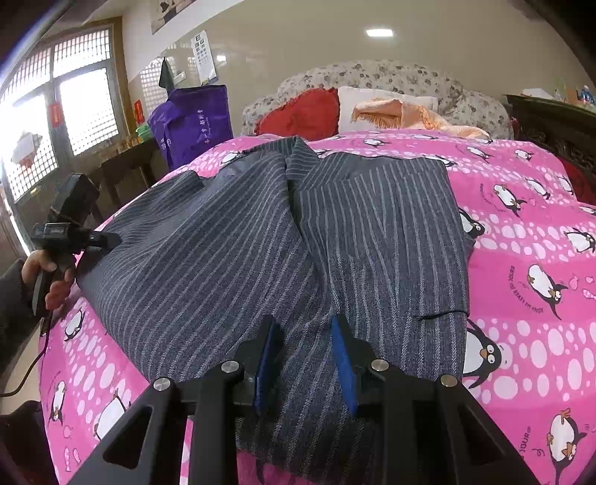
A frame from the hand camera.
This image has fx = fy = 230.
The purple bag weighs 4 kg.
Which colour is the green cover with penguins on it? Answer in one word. Pink
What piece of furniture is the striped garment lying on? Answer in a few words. A bed
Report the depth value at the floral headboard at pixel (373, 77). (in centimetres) approx. 70.7 cm
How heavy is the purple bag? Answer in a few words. 4 kg
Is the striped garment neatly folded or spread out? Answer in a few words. Spread out
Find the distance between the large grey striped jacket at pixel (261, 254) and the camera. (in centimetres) approx. 15.0 cm
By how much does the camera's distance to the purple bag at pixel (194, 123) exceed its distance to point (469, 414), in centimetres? approx. 60.9 cm
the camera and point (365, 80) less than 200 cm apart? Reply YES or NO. YES
